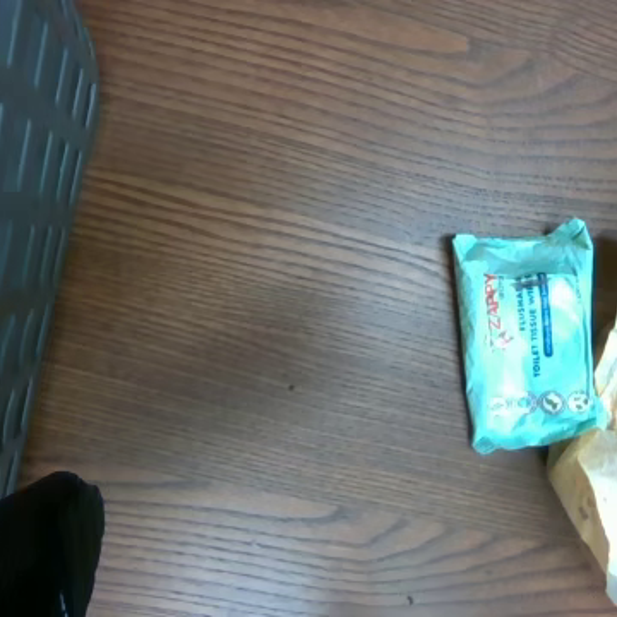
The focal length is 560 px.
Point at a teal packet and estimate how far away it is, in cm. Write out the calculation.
Pixel: (521, 276)
Opposite edges: (522, 238), (540, 445)
Apparent span = √((540 − 522)² + (445 − 238)²) = 208 px
Actual span ≈ 11.9 cm
Depth = focal length × actual span / apparent span = 560 × 11.9 / 208 = 32.0 cm
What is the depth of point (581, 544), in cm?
35.3
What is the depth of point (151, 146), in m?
0.303
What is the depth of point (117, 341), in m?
0.310
